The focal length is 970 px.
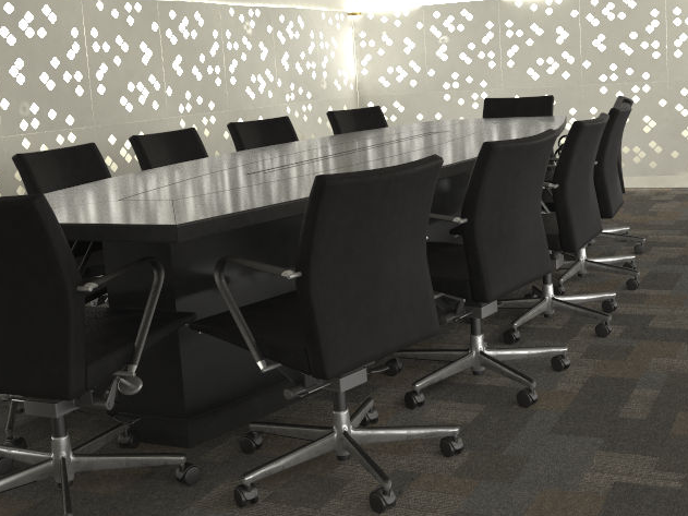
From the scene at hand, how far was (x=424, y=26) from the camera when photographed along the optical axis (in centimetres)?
717

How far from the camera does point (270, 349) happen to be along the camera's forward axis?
2.21 meters

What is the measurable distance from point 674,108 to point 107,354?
522cm

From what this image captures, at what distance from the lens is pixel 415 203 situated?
7.41ft

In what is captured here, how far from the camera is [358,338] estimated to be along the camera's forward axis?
7.13ft

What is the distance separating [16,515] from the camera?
7.63 feet

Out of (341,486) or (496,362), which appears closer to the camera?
(341,486)

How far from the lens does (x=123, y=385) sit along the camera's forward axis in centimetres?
238

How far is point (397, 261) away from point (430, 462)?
1.73ft

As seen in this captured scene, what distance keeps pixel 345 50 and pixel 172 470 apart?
5290mm

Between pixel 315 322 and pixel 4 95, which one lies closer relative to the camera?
pixel 315 322

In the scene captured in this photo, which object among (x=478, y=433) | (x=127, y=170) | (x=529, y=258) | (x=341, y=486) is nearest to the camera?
(x=341, y=486)

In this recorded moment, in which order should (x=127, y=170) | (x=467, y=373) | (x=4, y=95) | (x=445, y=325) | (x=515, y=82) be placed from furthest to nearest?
(x=515, y=82), (x=127, y=170), (x=4, y=95), (x=445, y=325), (x=467, y=373)

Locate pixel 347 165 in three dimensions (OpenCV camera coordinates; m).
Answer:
(0.01, -0.31, 3.18)

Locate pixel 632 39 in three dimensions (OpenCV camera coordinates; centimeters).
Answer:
(199, -150, 648)

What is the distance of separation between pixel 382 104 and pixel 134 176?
436cm

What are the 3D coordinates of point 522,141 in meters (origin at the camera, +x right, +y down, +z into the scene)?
(0.50, -0.32, 2.64)

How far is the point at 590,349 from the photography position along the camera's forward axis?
319cm

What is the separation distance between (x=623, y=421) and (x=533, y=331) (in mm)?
917

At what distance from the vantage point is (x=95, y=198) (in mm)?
2744

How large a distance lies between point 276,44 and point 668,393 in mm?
4371

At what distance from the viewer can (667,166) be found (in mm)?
6553
